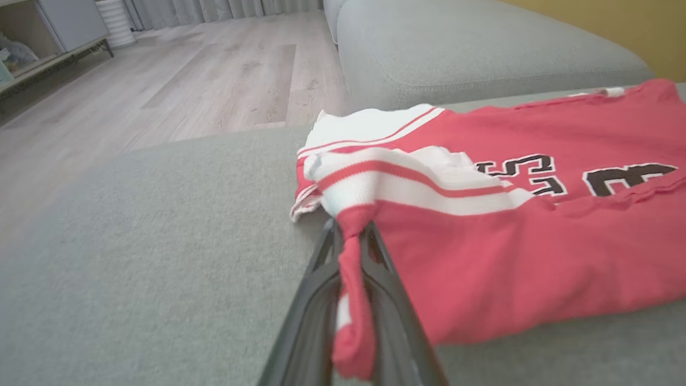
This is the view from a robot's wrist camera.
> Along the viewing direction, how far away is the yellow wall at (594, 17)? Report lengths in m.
0.692 meters.
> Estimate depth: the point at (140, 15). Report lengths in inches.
117.1 inches.
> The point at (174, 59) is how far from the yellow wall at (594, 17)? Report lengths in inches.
90.5 inches.
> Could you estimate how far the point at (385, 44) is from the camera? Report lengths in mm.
664 millimeters.
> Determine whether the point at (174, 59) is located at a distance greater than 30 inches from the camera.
Yes.
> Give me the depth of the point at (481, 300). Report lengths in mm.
113 millimeters.
